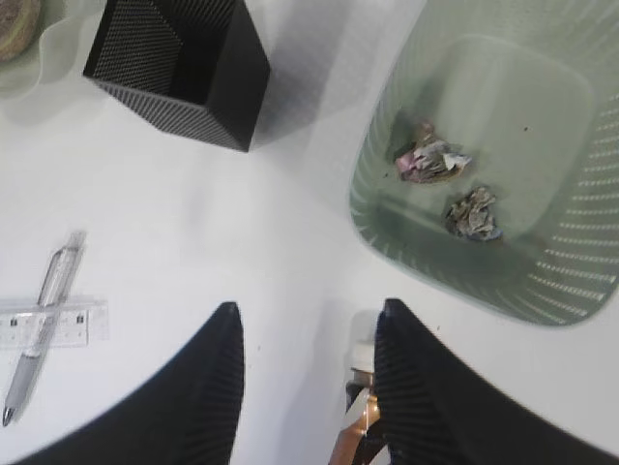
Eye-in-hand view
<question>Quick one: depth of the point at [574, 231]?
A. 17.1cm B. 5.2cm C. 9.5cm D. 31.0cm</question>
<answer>D. 31.0cm</answer>
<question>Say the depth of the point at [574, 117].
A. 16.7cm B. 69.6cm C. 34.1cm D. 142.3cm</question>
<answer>C. 34.1cm</answer>
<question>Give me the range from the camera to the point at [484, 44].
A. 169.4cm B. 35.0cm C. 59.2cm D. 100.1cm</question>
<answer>B. 35.0cm</answer>
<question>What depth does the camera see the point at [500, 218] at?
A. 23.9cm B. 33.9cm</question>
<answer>B. 33.9cm</answer>
